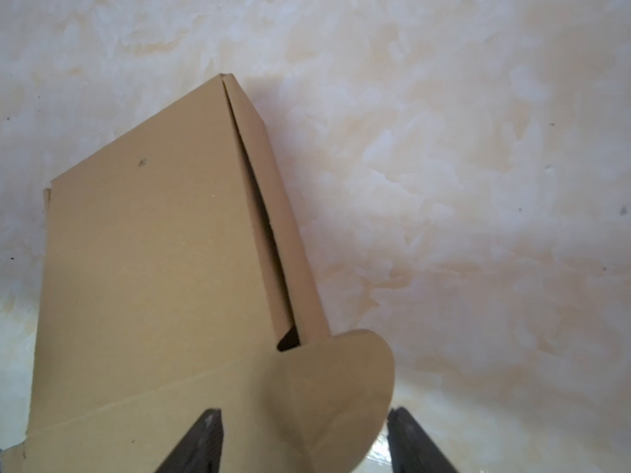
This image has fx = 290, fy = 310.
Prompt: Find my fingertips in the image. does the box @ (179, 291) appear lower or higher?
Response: Higher.

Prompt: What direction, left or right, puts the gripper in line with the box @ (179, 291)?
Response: Left.

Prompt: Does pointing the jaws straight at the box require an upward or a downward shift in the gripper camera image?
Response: Up.

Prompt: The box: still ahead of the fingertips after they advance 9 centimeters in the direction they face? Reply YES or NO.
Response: NO.

